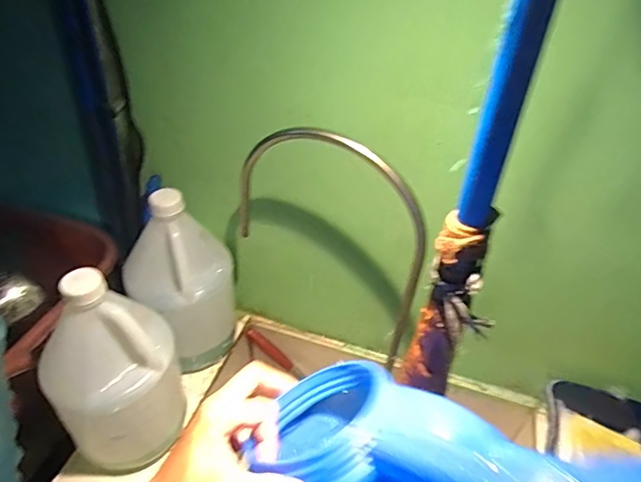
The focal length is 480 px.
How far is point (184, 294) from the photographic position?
2.138 feet

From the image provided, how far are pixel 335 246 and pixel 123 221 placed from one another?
1.497ft

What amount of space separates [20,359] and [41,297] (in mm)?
161

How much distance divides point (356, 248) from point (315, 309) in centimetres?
17.2

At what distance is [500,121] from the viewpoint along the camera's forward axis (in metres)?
0.251

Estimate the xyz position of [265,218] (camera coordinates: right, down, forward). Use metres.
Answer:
(-0.078, -0.033, 0.683)

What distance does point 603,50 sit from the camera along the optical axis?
42.5cm

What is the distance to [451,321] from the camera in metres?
0.325

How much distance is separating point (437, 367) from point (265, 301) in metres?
0.493

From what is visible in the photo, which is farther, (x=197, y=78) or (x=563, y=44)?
(x=197, y=78)

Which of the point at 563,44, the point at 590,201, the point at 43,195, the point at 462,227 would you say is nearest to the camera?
the point at 462,227

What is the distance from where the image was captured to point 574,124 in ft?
1.545

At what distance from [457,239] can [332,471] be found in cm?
16.8

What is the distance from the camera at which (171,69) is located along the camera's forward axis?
55.8 cm

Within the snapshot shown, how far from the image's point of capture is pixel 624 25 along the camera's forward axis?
16.26 inches

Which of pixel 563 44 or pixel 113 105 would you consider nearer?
pixel 563 44

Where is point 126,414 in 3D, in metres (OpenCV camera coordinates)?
(-0.223, 0.200, 0.550)

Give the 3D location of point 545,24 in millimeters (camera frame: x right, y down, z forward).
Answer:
(105, -101, 222)

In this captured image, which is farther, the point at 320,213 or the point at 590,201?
the point at 320,213

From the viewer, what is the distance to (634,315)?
0.624 meters

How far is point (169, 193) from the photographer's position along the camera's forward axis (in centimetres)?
62.1

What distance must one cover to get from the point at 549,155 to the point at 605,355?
1.127 ft

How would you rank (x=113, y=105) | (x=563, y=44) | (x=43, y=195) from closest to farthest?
1. (x=563, y=44)
2. (x=113, y=105)
3. (x=43, y=195)
